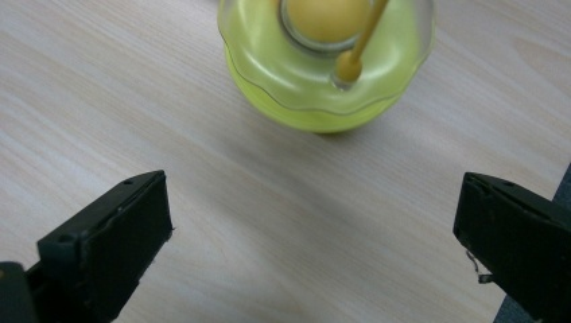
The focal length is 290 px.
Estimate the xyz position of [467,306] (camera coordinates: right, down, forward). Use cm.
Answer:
(9.6, 7.6, 15.2)

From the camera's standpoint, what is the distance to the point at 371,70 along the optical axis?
118mm

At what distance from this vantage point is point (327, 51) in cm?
11.5

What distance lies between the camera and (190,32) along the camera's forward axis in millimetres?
168

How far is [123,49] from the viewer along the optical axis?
16.7 cm

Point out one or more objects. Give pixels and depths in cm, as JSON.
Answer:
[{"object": "toy", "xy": [326, 63], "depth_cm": 11.6}]

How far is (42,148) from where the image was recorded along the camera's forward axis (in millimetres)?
161

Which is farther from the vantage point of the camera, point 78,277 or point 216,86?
point 216,86

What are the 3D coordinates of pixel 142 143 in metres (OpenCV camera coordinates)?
(-0.079, -0.010, 0.161)

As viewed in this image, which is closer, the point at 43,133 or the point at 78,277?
the point at 78,277

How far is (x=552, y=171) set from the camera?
0.160 meters

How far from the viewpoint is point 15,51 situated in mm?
167

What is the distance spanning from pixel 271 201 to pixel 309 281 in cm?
4.7

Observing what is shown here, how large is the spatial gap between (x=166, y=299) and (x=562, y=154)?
0.752ft

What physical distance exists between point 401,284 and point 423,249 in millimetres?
22

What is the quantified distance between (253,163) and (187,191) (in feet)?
0.128

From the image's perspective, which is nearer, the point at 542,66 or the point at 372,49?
the point at 372,49

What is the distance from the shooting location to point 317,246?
0.511 ft
